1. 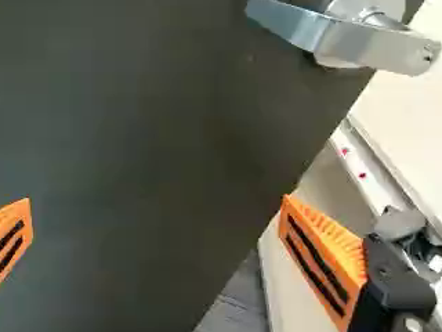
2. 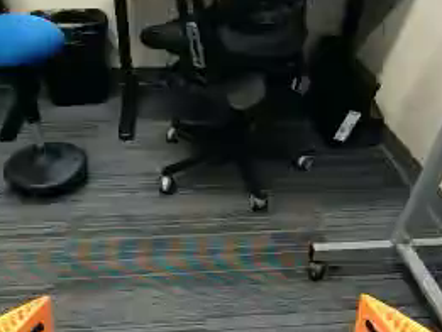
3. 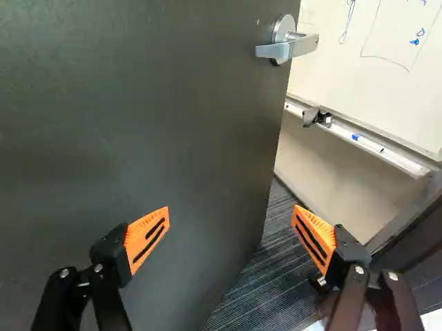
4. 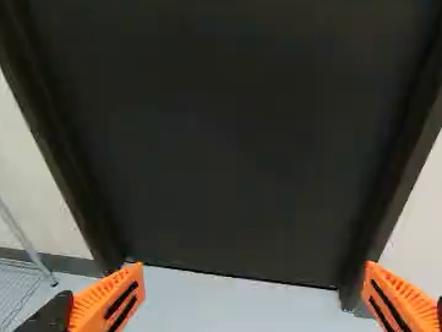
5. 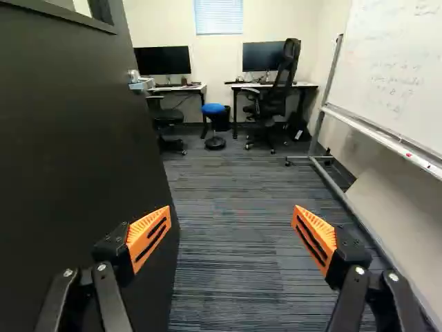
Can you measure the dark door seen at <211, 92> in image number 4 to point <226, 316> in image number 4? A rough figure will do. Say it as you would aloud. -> Seventy-five centimetres.
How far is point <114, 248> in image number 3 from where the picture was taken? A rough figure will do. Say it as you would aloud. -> Eleven centimetres.
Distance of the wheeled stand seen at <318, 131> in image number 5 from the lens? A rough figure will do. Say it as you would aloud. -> One hundred eighty-one centimetres.
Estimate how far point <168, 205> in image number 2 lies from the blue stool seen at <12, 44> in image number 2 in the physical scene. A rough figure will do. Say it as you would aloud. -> Seventy-four centimetres.
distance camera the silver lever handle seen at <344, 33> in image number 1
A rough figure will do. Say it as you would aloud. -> Twenty-one centimetres.
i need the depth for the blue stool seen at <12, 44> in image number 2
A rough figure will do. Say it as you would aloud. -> One hundred twenty centimetres.
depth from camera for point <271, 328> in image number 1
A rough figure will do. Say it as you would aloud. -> One hundred twenty-four centimetres.
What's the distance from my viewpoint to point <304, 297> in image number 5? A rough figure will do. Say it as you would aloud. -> Eighty-eight centimetres.
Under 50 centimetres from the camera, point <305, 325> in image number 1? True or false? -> False.
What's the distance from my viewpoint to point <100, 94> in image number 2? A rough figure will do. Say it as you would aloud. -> Two hundred twenty-three centimetres.
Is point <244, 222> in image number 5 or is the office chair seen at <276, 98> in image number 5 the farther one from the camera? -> The office chair seen at <276, 98> in image number 5.
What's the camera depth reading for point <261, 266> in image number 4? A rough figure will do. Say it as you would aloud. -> One hundred seven centimetres.
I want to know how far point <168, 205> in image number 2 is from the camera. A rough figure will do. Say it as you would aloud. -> One hundred fifty-five centimetres.
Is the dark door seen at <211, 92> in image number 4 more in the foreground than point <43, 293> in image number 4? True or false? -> True.
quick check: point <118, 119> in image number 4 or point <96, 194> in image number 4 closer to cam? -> Point <118, 119> in image number 4.
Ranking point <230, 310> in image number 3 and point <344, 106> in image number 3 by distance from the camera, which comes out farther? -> Point <230, 310> in image number 3.
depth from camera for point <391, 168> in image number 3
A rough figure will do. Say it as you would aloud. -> Sixty-seven centimetres.
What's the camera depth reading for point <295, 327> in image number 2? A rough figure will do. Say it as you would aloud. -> One hundred thirteen centimetres.
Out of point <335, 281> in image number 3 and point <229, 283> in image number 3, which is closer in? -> Point <335, 281> in image number 3.
